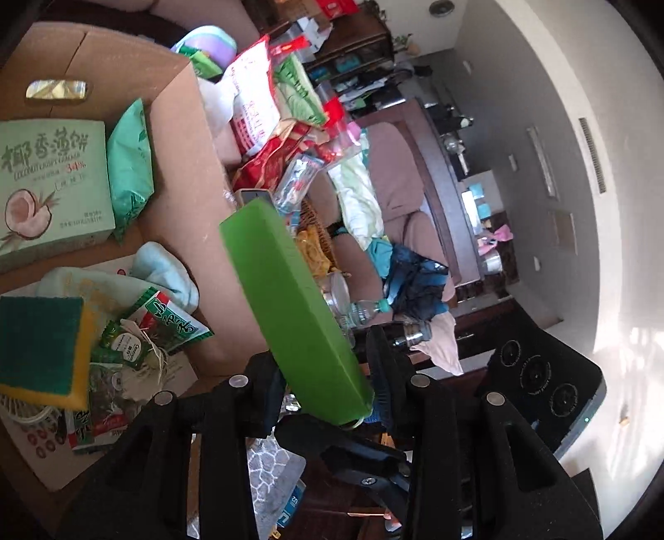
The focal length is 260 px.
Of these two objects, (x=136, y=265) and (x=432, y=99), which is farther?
(x=432, y=99)

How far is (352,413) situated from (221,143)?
354mm

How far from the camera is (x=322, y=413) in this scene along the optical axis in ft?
0.290

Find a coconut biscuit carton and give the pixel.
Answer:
(50, 182)

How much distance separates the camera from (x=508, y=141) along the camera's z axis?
95.24 inches

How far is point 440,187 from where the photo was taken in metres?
1.609

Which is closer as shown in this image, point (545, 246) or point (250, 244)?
point (250, 244)

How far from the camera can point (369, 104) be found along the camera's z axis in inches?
110.72

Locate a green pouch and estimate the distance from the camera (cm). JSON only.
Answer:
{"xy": [128, 165], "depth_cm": 16.8}

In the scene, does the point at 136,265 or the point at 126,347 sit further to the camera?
the point at 136,265

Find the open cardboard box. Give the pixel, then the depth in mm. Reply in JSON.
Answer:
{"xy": [186, 175], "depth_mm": 205}

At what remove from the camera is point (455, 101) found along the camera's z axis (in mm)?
2969

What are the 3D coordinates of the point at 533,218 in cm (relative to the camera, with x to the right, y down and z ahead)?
(270.7, -65.3, 258.2)

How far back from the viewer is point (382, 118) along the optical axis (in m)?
1.553

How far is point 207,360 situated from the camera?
25.7 centimetres

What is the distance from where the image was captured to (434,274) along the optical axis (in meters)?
1.353

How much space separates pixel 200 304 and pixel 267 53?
1.214 ft

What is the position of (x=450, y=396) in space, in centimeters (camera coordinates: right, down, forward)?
(3.8, 4.1, 6.7)

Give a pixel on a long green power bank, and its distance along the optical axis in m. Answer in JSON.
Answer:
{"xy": [290, 307], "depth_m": 0.091}

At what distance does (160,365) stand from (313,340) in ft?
0.633

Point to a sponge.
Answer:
[42,349]

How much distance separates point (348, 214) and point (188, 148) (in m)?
1.053
